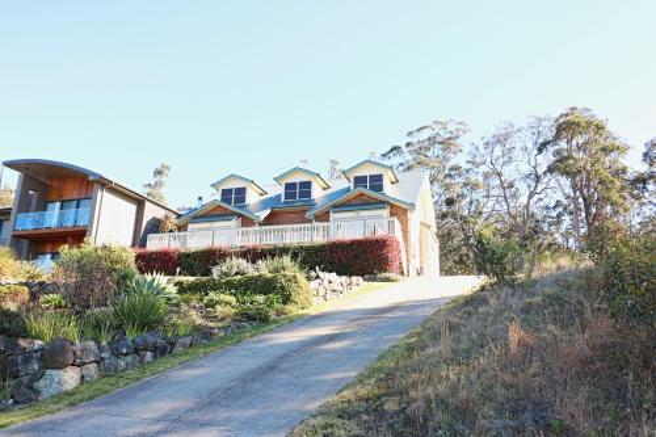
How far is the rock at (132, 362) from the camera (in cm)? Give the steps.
Edges: (121, 362), (140, 357)
Physical span ≈ 33.6 cm
Span in pixels = sqrt((140 - 121)^2 + (362 - 357)^2) = 20 px
Focal length ≈ 510 px
Depth = focal length * physical span / span in pixels = 510 * 33.6 / 20 = 856.8 cm
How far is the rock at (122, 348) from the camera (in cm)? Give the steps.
Edges: (111, 347), (133, 347)
Physical span ≈ 38.4 cm
Span in pixels = 133 - 111 = 22 px
Depth = focal length * physical span / span in pixels = 510 * 38.4 / 22 = 890.2 cm
